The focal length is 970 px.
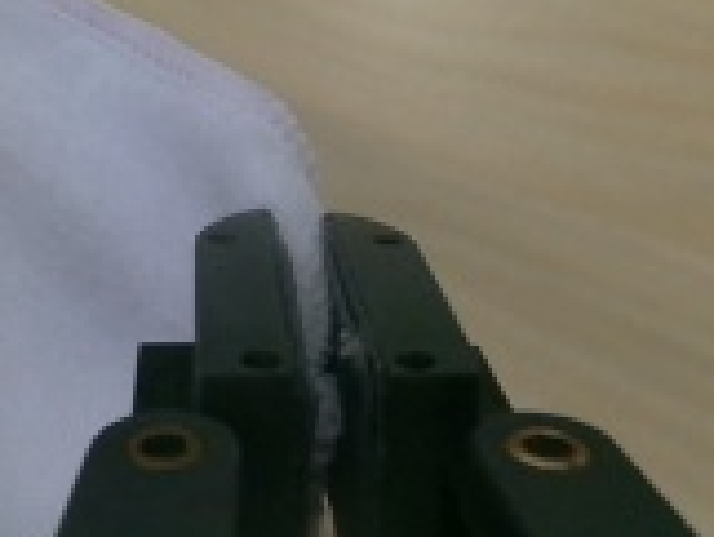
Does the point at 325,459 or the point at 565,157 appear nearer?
the point at 325,459

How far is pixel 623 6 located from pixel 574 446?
0.22 metres

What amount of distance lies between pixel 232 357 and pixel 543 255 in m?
0.15

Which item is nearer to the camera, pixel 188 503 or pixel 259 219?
pixel 188 503

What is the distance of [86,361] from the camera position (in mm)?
156

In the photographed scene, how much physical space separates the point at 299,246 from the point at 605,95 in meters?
0.16

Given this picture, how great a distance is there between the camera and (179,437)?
71 mm

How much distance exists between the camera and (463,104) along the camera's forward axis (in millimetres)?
252

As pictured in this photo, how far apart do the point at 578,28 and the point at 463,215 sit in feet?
0.23

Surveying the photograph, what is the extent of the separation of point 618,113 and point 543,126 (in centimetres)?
1.8

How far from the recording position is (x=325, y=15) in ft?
0.92

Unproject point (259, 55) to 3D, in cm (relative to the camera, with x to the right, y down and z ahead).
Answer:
(-2.8, -6.1, 27.2)

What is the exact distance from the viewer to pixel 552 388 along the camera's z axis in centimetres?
20.2

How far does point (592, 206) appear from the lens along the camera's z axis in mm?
228

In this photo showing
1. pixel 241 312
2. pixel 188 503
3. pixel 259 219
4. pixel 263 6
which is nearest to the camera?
pixel 188 503

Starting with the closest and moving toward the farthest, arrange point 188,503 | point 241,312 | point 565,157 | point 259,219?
point 188,503, point 241,312, point 259,219, point 565,157

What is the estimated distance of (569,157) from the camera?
237 millimetres

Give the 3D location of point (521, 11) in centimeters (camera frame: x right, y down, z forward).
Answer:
(4.4, -7.1, 27.1)

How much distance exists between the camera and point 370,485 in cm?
8.1

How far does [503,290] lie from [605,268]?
0.072 feet

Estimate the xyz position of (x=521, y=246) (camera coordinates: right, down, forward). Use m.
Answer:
(0.036, -0.005, 0.224)

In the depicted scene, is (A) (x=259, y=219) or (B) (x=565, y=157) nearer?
(A) (x=259, y=219)

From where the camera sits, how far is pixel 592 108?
0.25 meters
